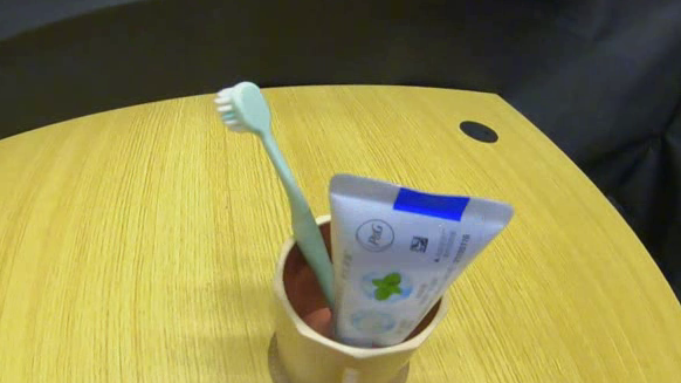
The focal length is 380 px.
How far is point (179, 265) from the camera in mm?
226

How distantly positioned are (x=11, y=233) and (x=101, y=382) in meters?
0.187

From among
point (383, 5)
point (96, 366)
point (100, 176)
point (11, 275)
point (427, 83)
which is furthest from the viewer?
point (427, 83)

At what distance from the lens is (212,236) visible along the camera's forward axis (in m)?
0.248

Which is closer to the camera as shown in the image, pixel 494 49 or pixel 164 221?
pixel 164 221

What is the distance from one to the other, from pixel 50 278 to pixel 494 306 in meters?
0.318

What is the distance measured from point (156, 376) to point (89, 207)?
0.568ft

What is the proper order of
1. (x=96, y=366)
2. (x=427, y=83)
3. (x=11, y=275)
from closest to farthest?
(x=96, y=366)
(x=11, y=275)
(x=427, y=83)

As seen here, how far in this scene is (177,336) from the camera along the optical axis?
0.616 feet

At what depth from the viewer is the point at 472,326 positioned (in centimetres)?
21.7

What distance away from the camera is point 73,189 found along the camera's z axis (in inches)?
10.81

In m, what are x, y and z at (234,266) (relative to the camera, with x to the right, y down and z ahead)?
(-0.069, 0.053, 0.231)

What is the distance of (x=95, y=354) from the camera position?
0.170m

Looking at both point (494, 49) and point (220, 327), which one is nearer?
point (220, 327)

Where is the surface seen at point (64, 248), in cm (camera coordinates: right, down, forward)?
(-20.7, 3.6, 22.5)

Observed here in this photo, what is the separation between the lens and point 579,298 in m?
0.248

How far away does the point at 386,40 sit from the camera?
0.410 m

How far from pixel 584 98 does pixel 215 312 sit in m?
0.533

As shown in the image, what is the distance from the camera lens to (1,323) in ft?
0.558

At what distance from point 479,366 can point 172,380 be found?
18.4 centimetres

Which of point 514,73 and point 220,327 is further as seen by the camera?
point 514,73

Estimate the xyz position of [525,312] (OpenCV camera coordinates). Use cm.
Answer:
(13.5, 8.9, 23.1)

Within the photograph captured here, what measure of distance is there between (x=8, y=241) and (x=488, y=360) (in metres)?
0.385
